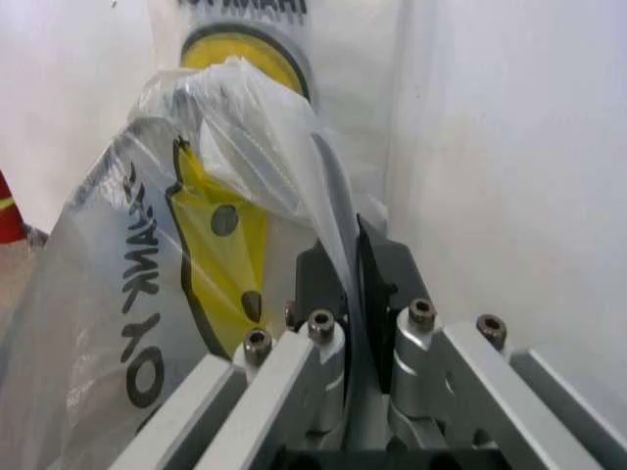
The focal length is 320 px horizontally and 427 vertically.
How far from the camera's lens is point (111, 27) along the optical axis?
43.1 centimetres

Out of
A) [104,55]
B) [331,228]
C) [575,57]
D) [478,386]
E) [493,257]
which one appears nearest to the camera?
[478,386]

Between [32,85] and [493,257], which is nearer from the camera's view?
[493,257]

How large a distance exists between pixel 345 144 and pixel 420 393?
26.4 centimetres

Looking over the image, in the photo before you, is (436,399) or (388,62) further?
(388,62)

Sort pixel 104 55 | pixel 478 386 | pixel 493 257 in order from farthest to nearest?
pixel 104 55, pixel 493 257, pixel 478 386

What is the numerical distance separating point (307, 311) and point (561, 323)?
368 millimetres

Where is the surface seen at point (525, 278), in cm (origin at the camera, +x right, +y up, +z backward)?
(23.0, -3.4, -33.4)

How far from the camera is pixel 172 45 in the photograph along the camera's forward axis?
33.4cm

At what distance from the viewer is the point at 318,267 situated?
0.112 m

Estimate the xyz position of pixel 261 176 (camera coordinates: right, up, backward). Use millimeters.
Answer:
(-23, 21, -149)

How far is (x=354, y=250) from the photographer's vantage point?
0.402 feet

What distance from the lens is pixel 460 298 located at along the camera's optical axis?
1.223ft

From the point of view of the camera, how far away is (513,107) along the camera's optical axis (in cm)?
28.2

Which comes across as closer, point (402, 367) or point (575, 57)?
point (402, 367)

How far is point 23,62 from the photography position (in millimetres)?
541

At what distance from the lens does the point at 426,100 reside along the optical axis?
0.308m

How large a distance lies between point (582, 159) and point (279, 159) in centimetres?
29.2

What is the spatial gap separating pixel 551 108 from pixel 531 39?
0.048 meters

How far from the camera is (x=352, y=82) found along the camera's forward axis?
30.6 centimetres

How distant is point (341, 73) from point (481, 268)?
220 millimetres

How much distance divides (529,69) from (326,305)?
27.8 centimetres

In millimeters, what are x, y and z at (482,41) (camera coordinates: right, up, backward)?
(150, 127, -273)
